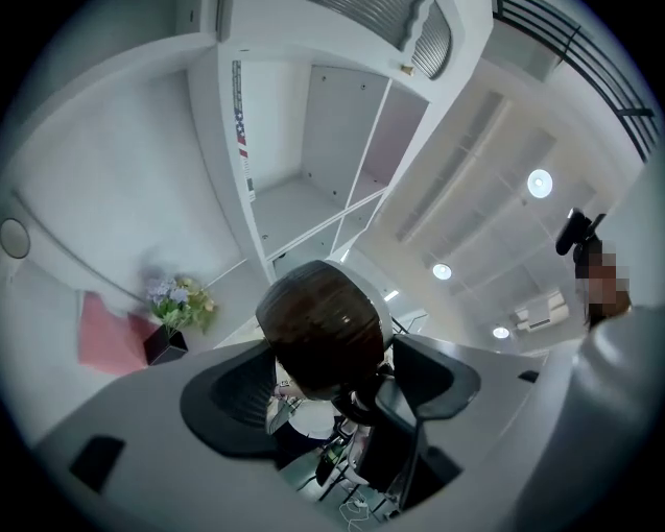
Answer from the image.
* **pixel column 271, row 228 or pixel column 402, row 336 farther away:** pixel column 271, row 228
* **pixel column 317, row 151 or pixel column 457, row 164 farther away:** pixel column 457, row 164
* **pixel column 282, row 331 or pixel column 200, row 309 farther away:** pixel column 200, row 309
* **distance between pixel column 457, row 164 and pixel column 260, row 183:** 4.766 m
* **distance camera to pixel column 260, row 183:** 0.473 m
